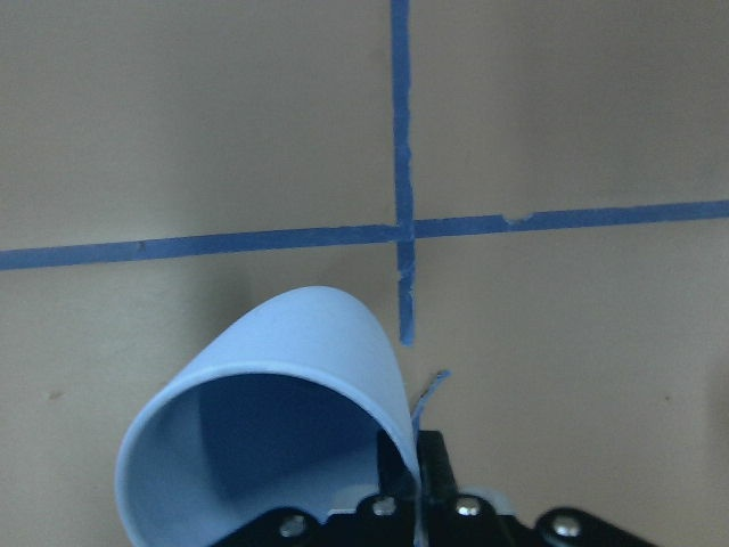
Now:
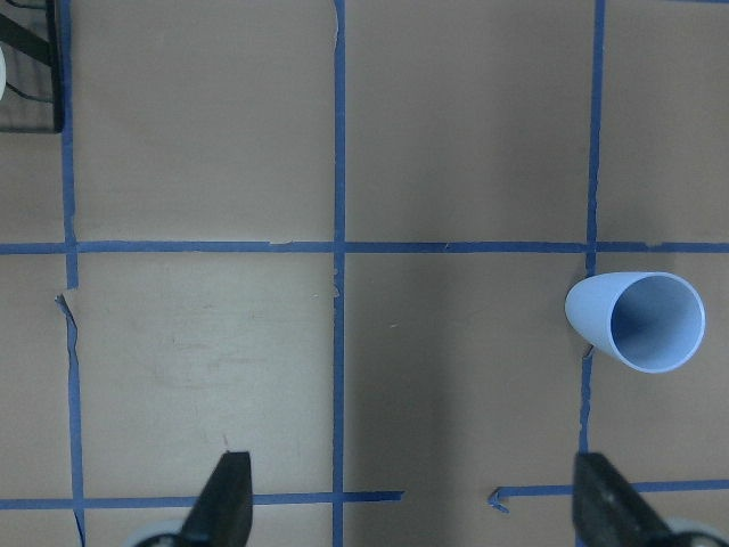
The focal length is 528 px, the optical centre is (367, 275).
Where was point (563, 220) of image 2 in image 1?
[347, 186]
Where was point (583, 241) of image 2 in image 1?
[391, 221]
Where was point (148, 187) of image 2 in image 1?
out of view
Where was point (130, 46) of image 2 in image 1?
out of view
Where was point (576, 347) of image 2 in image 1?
hidden
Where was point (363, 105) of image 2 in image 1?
out of view
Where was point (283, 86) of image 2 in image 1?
out of view
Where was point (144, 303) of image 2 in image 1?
out of view
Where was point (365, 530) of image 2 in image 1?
out of view
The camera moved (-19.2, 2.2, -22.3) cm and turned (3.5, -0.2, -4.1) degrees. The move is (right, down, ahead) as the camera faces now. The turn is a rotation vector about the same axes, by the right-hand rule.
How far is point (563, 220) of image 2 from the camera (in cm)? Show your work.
Match in image 1: (347, 186)
Lens distortion: small
Corrected for the turn = (347, 186) rotated by (-3.5, 0.2, 4.1) degrees = (354, 218)
Shift in x = 354 - 563 = -209 px
Pixels from centre = 354 - 367 = -13 px
Depth = (focal length * move right - pixels from centre * move ahead) / shift = (528 * (-19.2) - (-13) * (-22.3)) / (-209) = (-10137.6 - 289.9) / (-209) = -10427.5 / (-209) = 49.9 cm
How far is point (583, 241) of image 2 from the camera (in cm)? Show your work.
Match in image 1: (391, 221)
Lens distortion: small
Corrected for the turn = (391, 221) rotated by (-3.5, 0.2, 4.1) degrees = (395, 255)
Shift in x = 395 - 583 = -188 px
Pixels from centre = 395 - 367 = 28 px
Depth = (focal length * move right - pixels from centre * move ahead) / shift = (528 * (-19.2) - 28 * (-22.3)) / (-188) = (-10137.6 - (-624.4)) / (-188) = -9513.2 / (-188) = 50.6 cm
